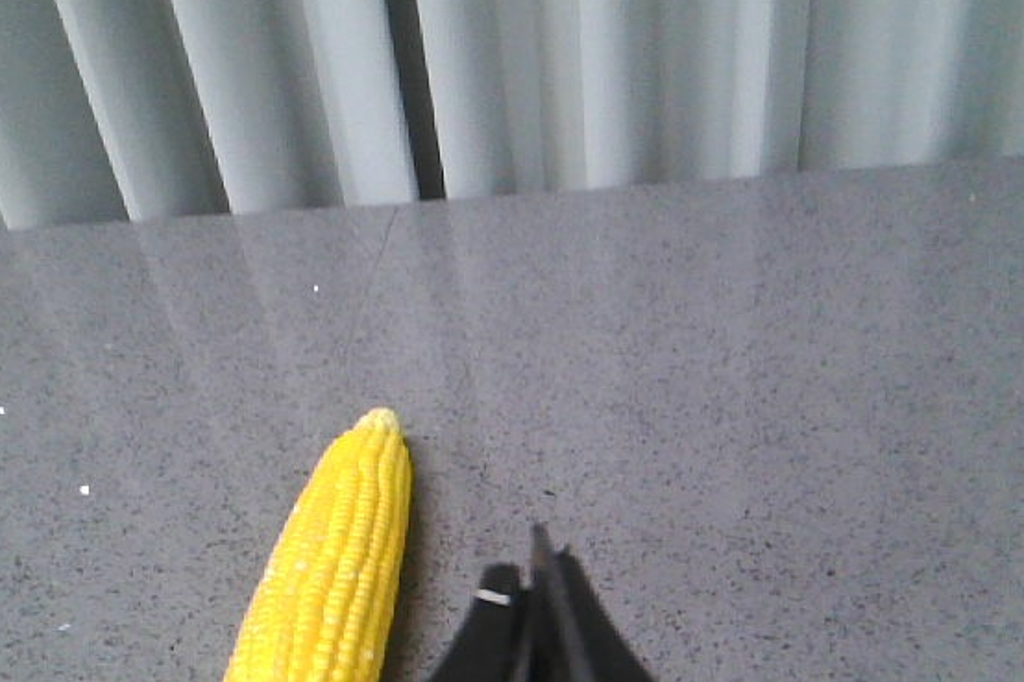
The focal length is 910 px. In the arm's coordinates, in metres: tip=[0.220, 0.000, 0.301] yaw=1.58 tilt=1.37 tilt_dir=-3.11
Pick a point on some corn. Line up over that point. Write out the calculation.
Corn: at (322, 596)
Going straight down, the gripper lands: below the image
Gap right in the image: about -0.092 m
Gap up in the image: about 0.149 m
Image right, in the arm's axes = (cos(yaw), sin(yaw)) = (cos(1.58), sin(1.58)) = (-0.009, 1.000)
Image up, in the arm's axes = (-sin(yaw), cos(yaw)) = (-1.000, -0.009)
Move = gap right * image right + gap up * image up = -0.092 * (-0.009, 1.000) + 0.149 * (-1.000, -0.009) = (-0.148, -0.093) m
Goal = tip + move = (0.220, 0.000) + (-0.148, -0.093) = (0.072, -0.093) m
Length of the move = sqrt((-0.148)^2 + (-0.093)^2) = 0.175 m
Lined up already (within 0.02 m)? 0.175 >= 0.02, so no
